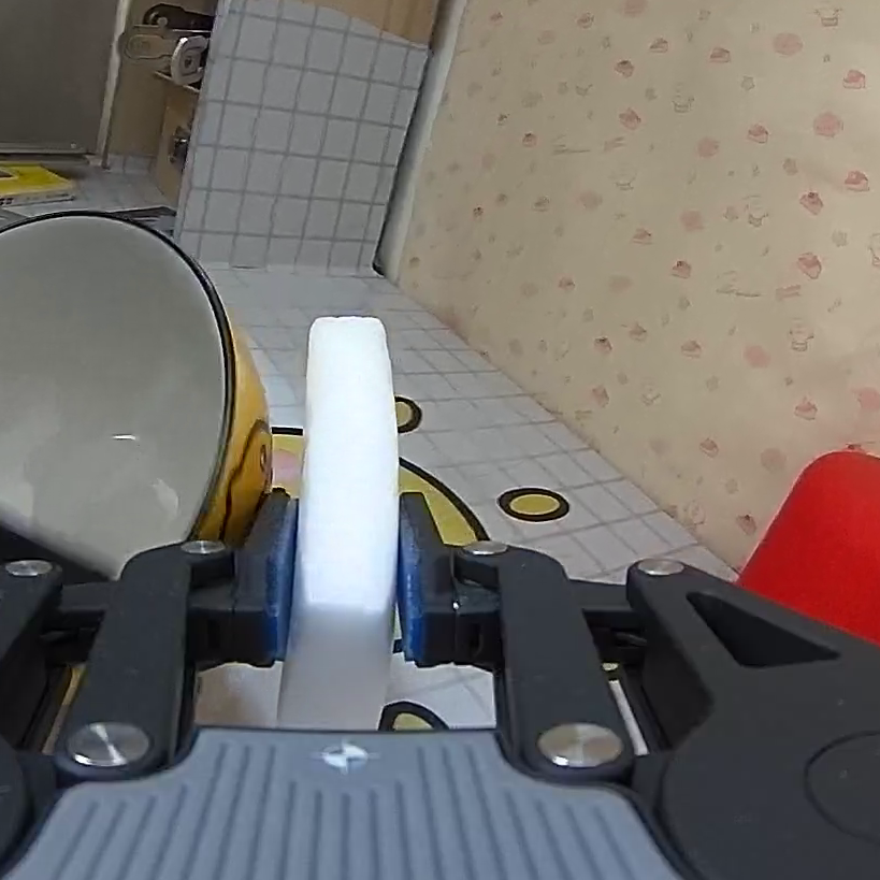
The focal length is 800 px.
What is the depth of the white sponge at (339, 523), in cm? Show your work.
True span: about 1.5 cm
Edges: (296, 520), (399, 529)
Span in the image = sqrt((399 - 296)^2 + (529 - 520)^2) = 103 px
Depth = focal length * true span / span in the image = 800 * 1.5 / 103 = 11.7 cm
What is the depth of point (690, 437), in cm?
31.5
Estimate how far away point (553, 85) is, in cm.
37.9
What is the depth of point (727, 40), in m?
0.286
